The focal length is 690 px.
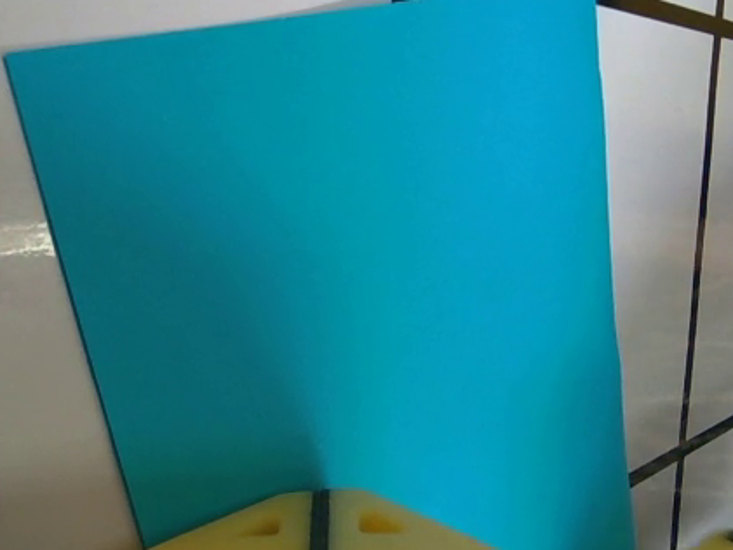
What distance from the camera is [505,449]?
123mm

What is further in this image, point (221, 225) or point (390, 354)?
point (390, 354)

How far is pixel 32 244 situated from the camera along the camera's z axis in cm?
6.5

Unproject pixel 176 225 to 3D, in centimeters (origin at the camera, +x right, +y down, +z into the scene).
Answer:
(-2.1, -0.6, 7.5)

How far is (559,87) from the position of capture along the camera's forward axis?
120 millimetres

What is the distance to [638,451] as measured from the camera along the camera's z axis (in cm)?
16.0

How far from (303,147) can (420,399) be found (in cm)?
4.4

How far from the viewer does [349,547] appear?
7.4 cm

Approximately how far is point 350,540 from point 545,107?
0.078 meters

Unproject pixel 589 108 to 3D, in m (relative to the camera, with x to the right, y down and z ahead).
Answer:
(0.040, -0.030, 0.127)

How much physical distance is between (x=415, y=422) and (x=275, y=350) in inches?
1.18

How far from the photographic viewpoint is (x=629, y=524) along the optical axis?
6.26 inches

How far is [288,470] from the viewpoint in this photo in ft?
0.297

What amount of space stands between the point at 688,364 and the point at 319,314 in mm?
118

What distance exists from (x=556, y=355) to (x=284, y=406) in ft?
0.201

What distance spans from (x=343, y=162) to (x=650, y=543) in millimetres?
133

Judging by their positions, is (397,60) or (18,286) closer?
(18,286)

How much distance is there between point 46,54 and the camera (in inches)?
2.49

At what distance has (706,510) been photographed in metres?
0.192

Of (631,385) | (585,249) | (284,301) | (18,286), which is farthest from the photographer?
(631,385)

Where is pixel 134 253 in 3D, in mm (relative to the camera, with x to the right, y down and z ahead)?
(-25, -2, 72)

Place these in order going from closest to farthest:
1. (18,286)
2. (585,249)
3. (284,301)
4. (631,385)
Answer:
1. (18,286)
2. (284,301)
3. (585,249)
4. (631,385)

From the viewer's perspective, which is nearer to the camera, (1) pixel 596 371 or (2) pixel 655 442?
(1) pixel 596 371
